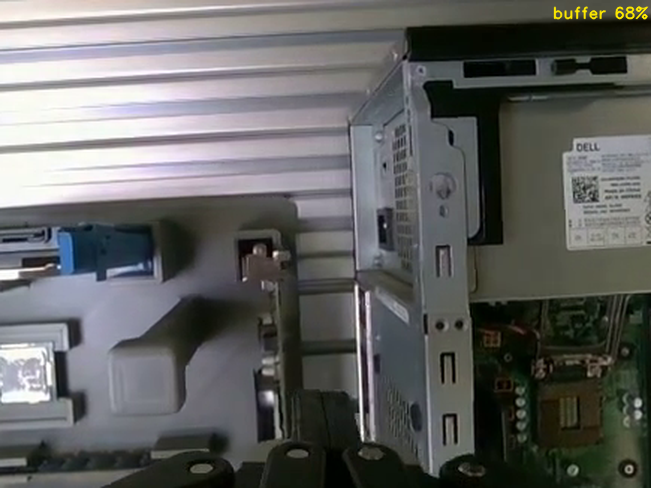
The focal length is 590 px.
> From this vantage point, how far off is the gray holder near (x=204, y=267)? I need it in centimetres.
36.7 cm
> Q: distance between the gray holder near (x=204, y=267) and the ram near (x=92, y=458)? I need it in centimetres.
13.8 cm
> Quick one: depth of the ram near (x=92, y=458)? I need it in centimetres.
35.9 cm
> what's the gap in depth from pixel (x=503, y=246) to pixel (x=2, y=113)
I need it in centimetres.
13.0 cm
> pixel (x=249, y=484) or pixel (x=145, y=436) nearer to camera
Pixel (x=249, y=484)
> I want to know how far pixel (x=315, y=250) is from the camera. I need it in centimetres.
37.9 cm
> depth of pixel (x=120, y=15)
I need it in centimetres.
36.2 cm
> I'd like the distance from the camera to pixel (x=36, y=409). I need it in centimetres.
35.4 cm
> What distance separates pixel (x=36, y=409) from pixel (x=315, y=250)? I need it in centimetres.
19.9 cm
